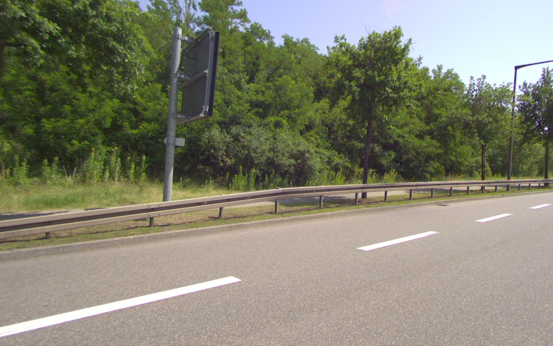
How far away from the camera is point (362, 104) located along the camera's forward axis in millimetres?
13957

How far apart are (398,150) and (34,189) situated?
2334 centimetres

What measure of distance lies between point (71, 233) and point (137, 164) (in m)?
10.9

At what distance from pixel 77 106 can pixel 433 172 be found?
24847 mm

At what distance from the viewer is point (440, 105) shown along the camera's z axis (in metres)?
27.1

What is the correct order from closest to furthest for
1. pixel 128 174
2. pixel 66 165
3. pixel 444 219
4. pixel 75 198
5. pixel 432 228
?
pixel 432 228, pixel 444 219, pixel 75 198, pixel 66 165, pixel 128 174

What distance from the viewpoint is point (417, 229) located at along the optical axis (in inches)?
352

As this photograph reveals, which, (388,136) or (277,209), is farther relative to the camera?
(388,136)

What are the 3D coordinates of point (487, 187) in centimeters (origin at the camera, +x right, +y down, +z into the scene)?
(1333, 87, 2213)

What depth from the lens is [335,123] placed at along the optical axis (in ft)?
84.7

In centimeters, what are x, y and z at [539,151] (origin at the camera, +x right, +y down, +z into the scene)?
(3130, -251, 4129)

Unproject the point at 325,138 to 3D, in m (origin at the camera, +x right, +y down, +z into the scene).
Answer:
(3.36, -2.27, 24.52)

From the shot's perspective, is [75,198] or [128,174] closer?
[75,198]

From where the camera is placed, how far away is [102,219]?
24.8 feet

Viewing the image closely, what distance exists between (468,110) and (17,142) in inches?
861

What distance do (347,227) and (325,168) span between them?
1468 centimetres

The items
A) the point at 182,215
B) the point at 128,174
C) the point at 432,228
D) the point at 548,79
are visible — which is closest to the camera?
the point at 432,228

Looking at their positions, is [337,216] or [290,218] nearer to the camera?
[290,218]

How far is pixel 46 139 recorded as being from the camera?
1459cm

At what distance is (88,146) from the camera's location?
621 inches

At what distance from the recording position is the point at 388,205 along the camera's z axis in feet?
43.8

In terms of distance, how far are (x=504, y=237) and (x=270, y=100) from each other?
48.4ft

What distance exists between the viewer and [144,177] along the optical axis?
54.3 feet
